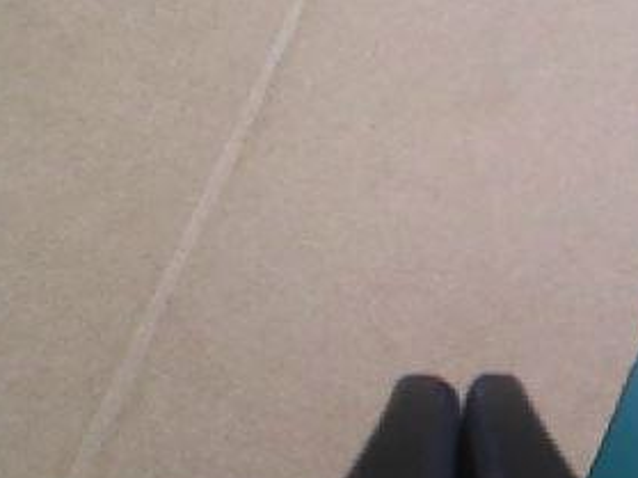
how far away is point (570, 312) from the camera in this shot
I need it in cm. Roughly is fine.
Point (570, 312) appears at a camera distance of 24 cm.

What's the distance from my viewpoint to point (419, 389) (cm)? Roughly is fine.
Point (419, 389) sits 11 cm from the camera.

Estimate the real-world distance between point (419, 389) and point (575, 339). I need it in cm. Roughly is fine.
The straight-line distance between point (419, 389) and point (575, 339) is 13 cm.

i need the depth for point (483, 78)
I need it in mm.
Point (483, 78) sits 245 mm from the camera.

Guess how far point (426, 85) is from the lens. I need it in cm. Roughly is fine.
The distance from the camera to point (426, 85) is 25 cm.

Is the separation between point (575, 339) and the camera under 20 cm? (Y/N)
N

